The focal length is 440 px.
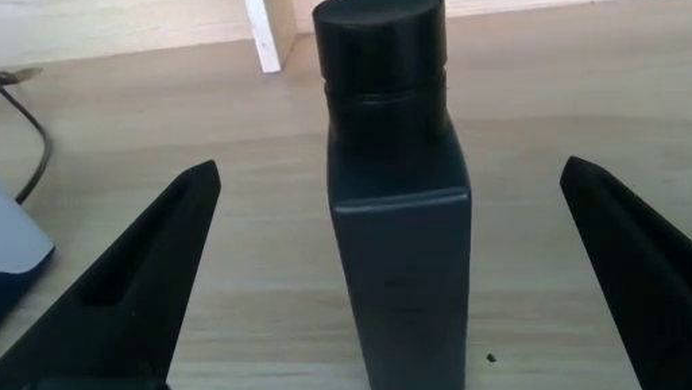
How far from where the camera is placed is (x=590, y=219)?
10.4cm

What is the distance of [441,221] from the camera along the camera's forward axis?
0.342 ft

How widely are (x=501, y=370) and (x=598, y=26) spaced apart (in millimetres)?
377

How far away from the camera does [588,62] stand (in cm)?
36.6

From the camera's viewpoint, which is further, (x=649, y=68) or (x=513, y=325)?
(x=649, y=68)

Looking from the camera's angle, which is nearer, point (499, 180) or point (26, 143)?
point (499, 180)

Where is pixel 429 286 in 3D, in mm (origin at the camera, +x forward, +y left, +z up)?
(120, -23, -25)

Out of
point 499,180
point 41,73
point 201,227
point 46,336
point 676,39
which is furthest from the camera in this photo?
point 41,73

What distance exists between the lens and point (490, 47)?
409 mm

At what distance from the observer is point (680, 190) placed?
24.4cm

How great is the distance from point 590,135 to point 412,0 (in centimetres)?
24.7

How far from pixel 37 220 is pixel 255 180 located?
153 millimetres

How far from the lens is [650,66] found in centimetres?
34.9

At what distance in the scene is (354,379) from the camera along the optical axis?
0.190 metres

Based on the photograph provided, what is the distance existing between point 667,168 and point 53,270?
0.377 meters

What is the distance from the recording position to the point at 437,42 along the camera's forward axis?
0.318 feet

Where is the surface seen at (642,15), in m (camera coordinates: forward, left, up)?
(0.418, -0.294, 0.178)

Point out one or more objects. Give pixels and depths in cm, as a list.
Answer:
- black flip-cap bottle (394,220): 10.4 cm
